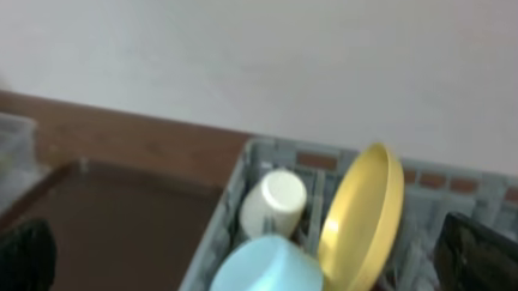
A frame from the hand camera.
Is the yellow plate @ (360, 228) less than 700 millimeters from where the fingers end?
Options: No | Yes
Yes
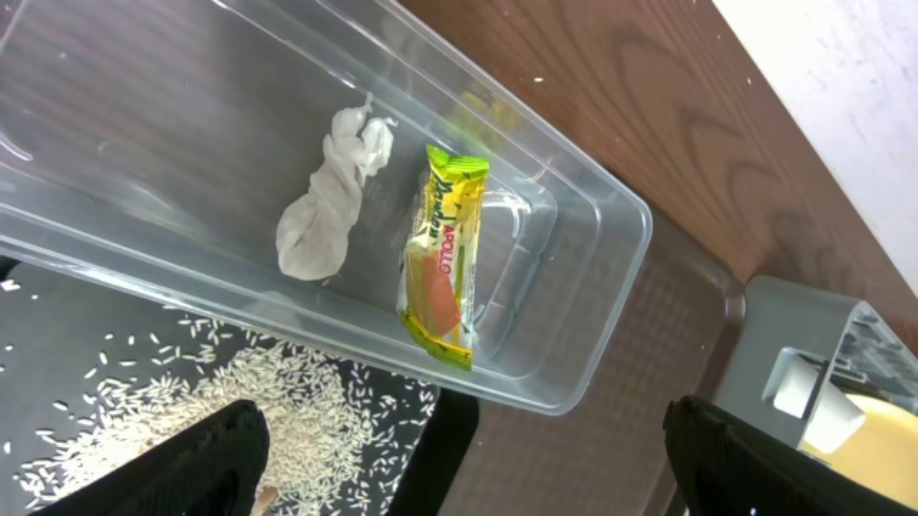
Is the white tissue @ (320, 215) less than 90 millimeters from where the fingers end?
Options: Yes | No
No
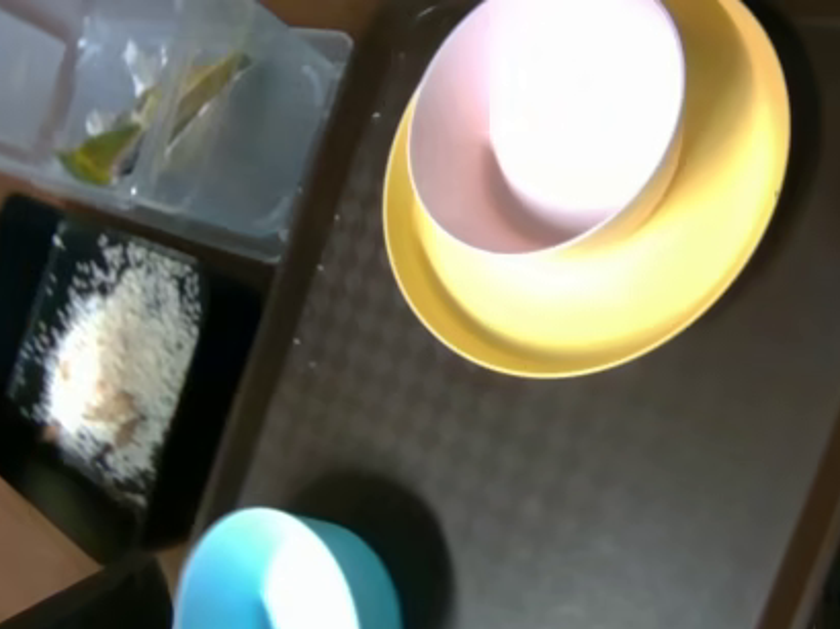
Is the yellow plate @ (556, 314) less than 140 millimeters from where the fingers end?
Options: No | Yes
No
